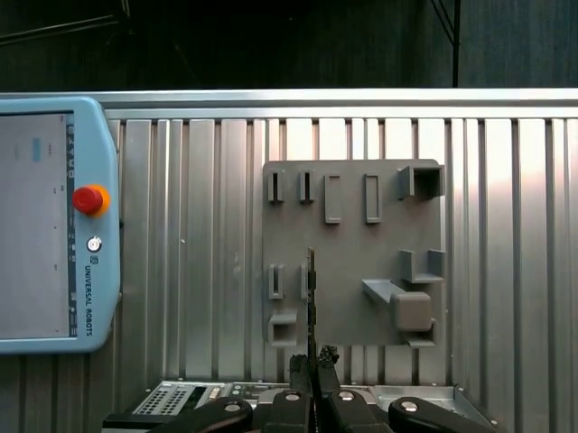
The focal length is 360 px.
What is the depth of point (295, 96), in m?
0.432
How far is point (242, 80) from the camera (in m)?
1.273
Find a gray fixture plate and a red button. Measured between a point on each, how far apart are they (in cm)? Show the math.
Gray fixture plate: at (358, 245), depth ≈ 41.8 cm
Red button: at (87, 198), depth ≈ 38.4 cm
Difference in the image plane ≈ 30.3 cm
Depth difference = 41.8 - 38.4 = 3.4 cm
Total distance = sqrt(difference in the image plane^2 + depth difference^2) = sqrt(30.3^2 + 3.4^2) = 30.5 cm
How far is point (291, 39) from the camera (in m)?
1.272
